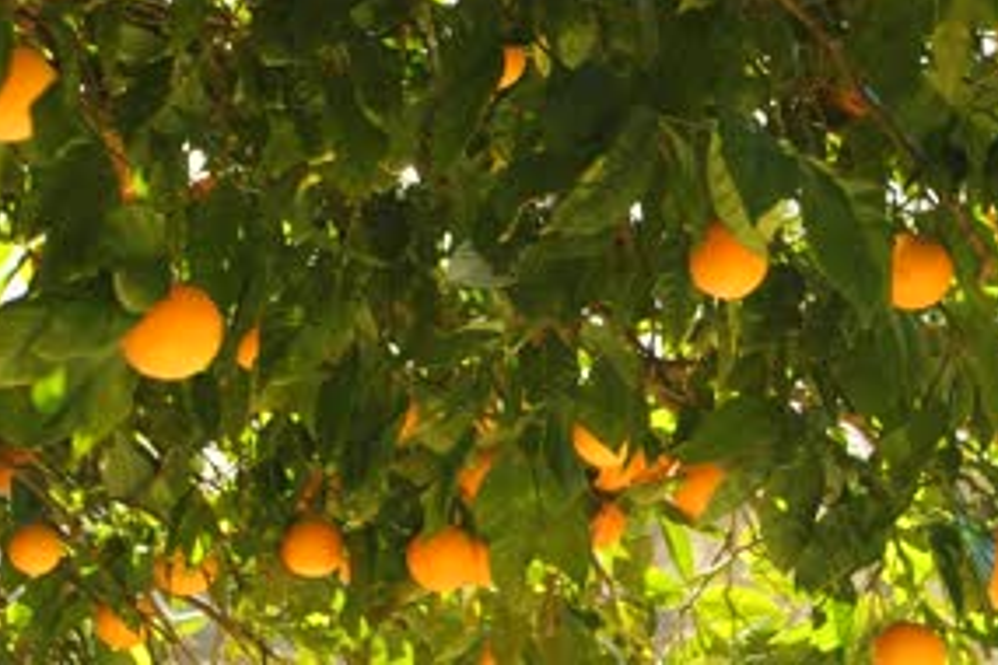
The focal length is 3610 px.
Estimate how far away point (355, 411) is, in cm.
292.6
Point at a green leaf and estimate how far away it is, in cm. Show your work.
Position in the image: (845, 239)
Opposite edges: (803, 159), (880, 309)
Span in pixels = √((880 - 803)² + (309 - 159)²) = 169 px
Real span ≈ 10.7 cm
Depth = focal length · real span / span in pixels = 3610 · 10.7 / 169 = 228.6 cm
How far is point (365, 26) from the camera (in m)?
2.582
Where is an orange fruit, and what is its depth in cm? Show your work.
Position in the image: (176, 334)
Opposite edges: (134, 369), (215, 306)
Span in pixels = √((215 - 134)² + (369 - 306)²) = 103 px
Real span ≈ 7.5 cm
Depth = focal length · real span / span in pixels = 3610 · 7.5 / 103 = 262.9 cm
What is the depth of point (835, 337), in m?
2.850
